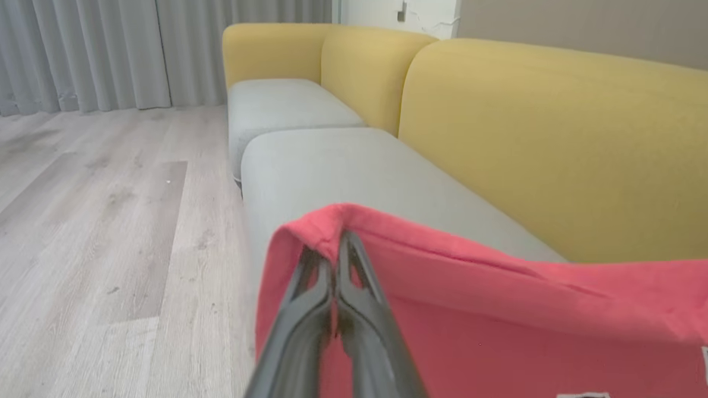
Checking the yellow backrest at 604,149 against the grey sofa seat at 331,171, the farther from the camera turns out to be the grey sofa seat.
